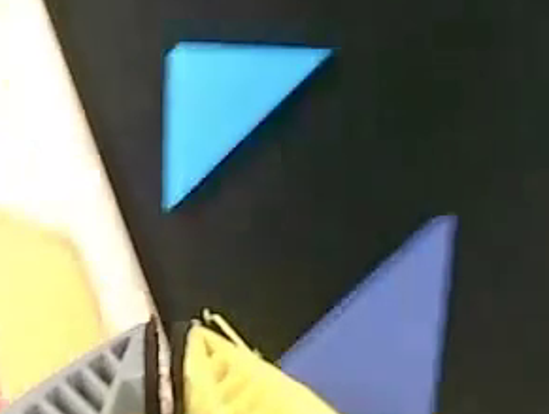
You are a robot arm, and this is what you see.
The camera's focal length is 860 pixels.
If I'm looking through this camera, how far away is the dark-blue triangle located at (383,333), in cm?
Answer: 20 cm.
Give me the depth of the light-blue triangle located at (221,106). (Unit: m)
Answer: 0.19 m.
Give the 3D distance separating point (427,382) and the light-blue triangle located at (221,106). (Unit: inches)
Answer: 3 in.
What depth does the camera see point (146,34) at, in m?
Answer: 0.19 m.
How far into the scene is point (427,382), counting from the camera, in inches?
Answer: 8 in.
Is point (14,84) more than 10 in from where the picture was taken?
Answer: No.
